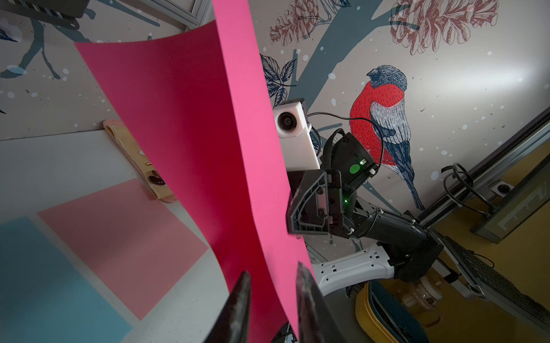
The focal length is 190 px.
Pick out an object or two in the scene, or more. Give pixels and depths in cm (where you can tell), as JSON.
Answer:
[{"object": "pink paper", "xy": [208, 133]}, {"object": "blue-and-pink mat", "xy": [118, 237], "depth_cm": 44.3}]

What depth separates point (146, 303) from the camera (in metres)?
0.39

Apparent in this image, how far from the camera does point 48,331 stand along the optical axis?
29.7cm

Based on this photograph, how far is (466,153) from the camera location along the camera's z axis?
570 mm

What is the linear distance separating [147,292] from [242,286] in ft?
1.49

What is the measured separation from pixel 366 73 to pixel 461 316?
34.06 inches

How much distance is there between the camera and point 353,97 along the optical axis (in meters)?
0.62

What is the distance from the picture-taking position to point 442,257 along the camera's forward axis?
0.63 m

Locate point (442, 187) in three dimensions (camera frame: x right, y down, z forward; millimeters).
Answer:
(538, 61, 614)

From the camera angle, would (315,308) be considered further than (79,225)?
No

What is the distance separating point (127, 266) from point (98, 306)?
74mm

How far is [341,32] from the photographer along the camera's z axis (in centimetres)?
58.7

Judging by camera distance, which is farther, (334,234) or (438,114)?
(438,114)

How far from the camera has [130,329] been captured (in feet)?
1.15

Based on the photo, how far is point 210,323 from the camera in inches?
16.68

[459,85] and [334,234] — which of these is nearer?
[334,234]

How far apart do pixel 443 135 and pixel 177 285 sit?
816 mm

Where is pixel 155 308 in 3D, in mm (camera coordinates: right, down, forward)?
(-238, 268, 390)
